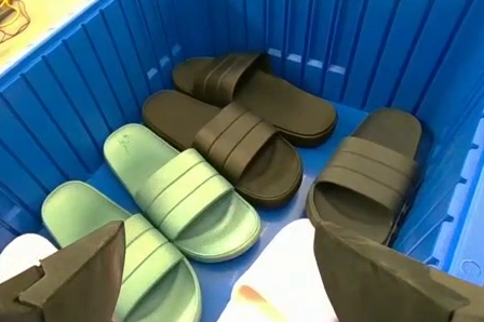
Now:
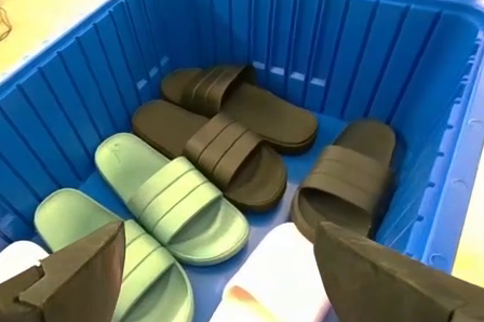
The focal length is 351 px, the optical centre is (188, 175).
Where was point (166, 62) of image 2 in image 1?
[178, 50]
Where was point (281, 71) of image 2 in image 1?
[298, 59]
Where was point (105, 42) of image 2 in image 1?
[113, 30]
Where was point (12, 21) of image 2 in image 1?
[30, 13]
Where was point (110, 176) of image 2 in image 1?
[118, 169]
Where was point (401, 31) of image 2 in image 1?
[430, 12]
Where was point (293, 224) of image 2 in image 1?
[308, 220]
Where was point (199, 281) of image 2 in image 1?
[207, 278]
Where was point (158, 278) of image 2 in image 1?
[164, 274]
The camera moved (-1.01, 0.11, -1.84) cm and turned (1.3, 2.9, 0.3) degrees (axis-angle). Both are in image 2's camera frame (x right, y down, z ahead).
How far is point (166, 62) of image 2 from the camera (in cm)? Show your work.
In image 1: (178, 50)
Lens distortion: small
Without the rotation = (178, 50) rotated by (-1.3, -2.9, -0.3) degrees = (160, 59)
Shift in x = 160 − 166 = -6 px, too small to triangulate
Estimated depth ≈ 59.2 cm
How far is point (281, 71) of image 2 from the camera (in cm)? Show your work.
In image 1: (298, 59)
Lens distortion: small
Without the rotation = (298, 59) rotated by (-1.3, -2.9, -0.3) degrees = (277, 69)
Shift in x = 277 − 281 = -4 px, too small to triangulate
Estimated depth ≈ 53.7 cm
